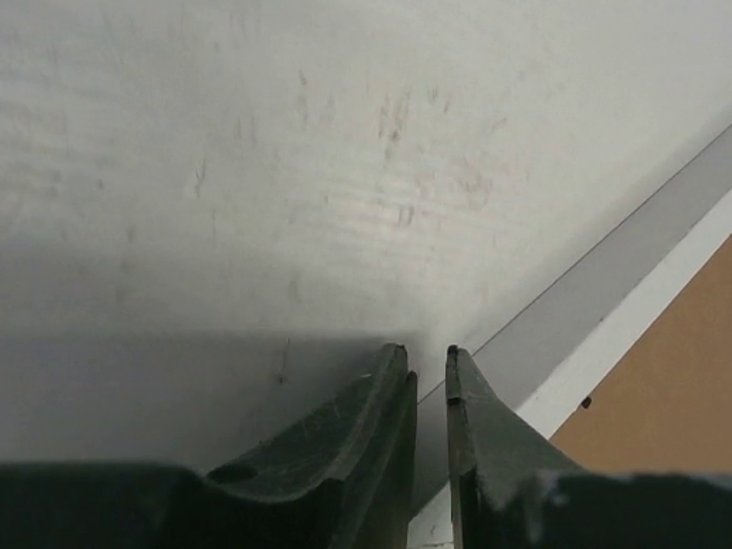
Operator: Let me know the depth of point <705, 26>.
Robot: 221 millimeters
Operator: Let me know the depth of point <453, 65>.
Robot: 148 millimeters
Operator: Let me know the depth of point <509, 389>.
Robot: 150 millimeters
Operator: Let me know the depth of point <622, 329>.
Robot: 169 millimeters
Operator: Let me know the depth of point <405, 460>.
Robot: 125 millimeters
